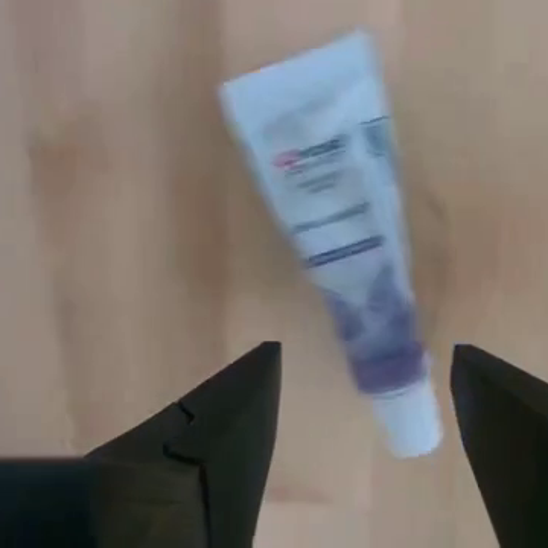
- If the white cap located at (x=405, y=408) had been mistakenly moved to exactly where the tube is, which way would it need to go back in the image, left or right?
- Right.
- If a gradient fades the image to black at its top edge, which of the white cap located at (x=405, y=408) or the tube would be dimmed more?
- The tube.
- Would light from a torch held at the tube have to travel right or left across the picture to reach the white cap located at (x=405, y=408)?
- Right.
